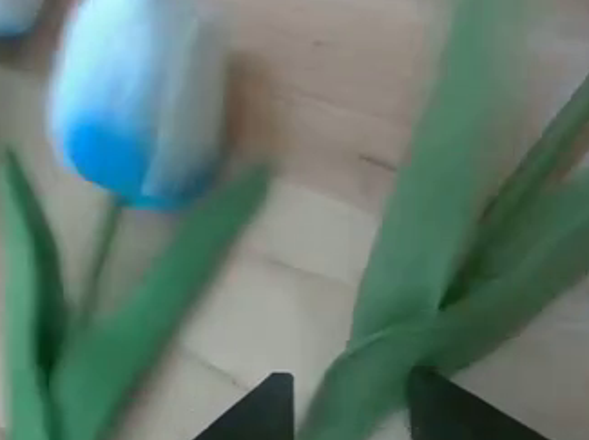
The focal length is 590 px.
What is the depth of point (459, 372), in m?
0.106
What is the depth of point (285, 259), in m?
0.122
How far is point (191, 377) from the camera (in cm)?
12.9
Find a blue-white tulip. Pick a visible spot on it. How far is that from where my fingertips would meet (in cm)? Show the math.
Where the fingertips would meet: at (353, 392), depth: about 10.9 cm
Blue-white tulip: at (133, 98), depth: about 10.6 cm
Forward = object depth - fingertip depth = 10.6 - 10.9 = -0.3 cm
Right of the fingertips: about -4.0 cm
Down from the fingertips: about -5.3 cm
Distance = sqrt(forward^2 + right^2 + down^2) = sqrt((-0.3)^2 + (-4.0)^2 + (-5.3)^2) = 6.6 cm
